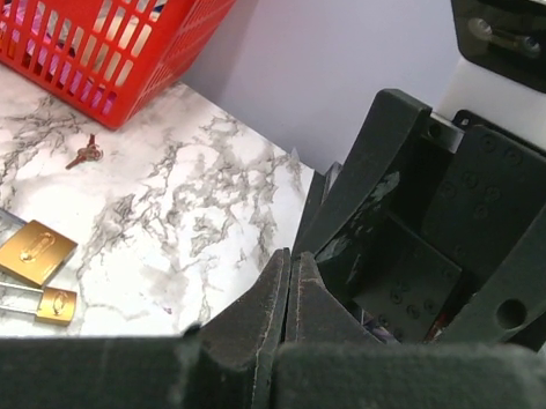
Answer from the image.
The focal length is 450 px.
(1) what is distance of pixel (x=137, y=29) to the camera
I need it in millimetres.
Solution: Its depth is about 484 millimetres.
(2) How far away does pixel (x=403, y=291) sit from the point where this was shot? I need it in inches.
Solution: 7.5 inches.
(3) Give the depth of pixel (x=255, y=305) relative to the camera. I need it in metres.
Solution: About 0.099 metres.
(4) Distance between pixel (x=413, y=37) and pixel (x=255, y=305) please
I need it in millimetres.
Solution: Best guess: 699 millimetres.
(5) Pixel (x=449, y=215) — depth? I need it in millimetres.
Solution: It's about 169 millimetres away.
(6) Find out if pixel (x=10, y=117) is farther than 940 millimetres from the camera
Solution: No
